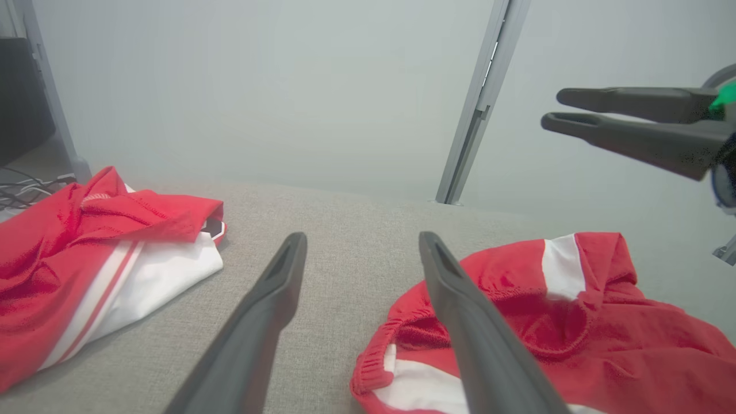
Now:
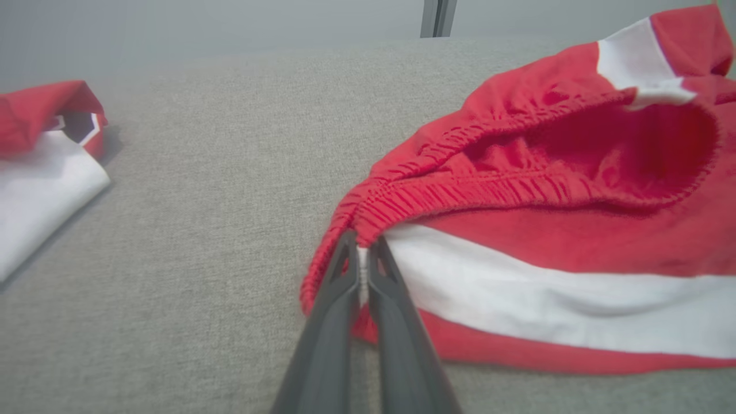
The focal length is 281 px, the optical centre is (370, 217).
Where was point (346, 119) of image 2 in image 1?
[372, 260]
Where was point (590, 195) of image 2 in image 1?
hidden
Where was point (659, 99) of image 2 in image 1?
[560, 297]
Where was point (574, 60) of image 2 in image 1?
[523, 255]
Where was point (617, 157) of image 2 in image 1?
[536, 328]
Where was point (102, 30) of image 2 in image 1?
[207, 137]
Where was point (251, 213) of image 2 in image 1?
[305, 310]
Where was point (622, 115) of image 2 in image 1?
[535, 301]
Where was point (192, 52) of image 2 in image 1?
[265, 165]
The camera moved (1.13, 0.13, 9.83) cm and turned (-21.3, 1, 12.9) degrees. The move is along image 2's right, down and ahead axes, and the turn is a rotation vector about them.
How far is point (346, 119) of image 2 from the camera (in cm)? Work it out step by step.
Same point in image 1: (372, 260)
Lens distortion: small
Corrected for the turn = (372, 260) rotated by (21.3, -1, -12.9) degrees = (365, 154)
Parallax in y = 154 - 119 = 35 px
Pixels from centre = 154 - 217 = -63 px
Depth = (focal length * move down - pixels from centre * move ahead) / parallax = (281 * 0.13 - (-63) * 9.83) / 35 = (36.53 - (-619.29)) / 35 = 655.82 / 35 = 18.7 cm
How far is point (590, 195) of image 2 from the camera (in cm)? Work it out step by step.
Same point in image 1: hidden, so can't triangulate
Depth ~ 11.6 cm
